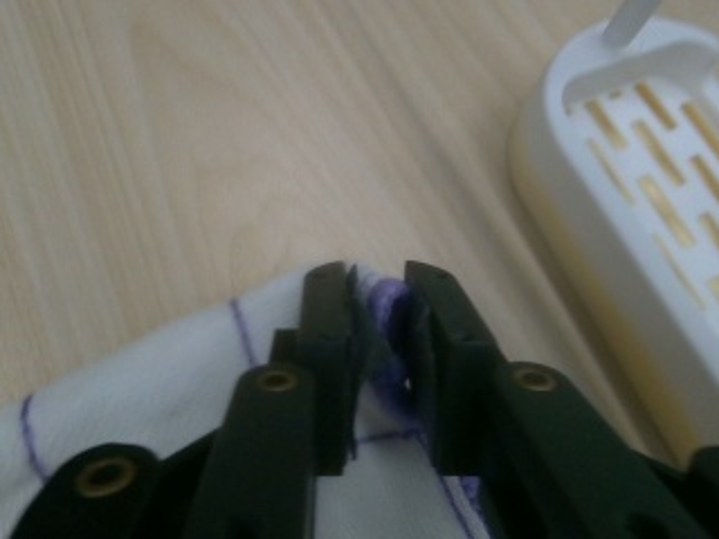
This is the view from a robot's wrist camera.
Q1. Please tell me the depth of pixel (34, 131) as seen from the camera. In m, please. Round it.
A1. 0.13m

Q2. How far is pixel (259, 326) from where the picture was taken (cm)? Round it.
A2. 12cm

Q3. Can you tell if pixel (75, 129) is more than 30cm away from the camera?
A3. no

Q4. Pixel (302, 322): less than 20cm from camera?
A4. yes

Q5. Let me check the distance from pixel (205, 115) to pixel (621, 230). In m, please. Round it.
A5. 0.12m

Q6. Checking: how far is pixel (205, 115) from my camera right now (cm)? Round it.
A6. 14cm

